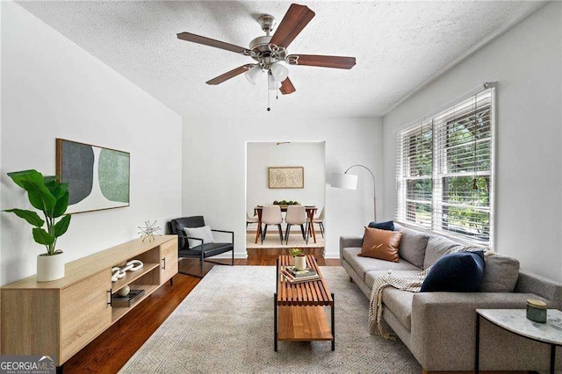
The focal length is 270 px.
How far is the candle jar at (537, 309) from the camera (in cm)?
143.1
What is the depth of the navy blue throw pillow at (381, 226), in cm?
352.1
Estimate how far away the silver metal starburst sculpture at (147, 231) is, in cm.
356.6
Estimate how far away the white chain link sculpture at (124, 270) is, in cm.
268.4
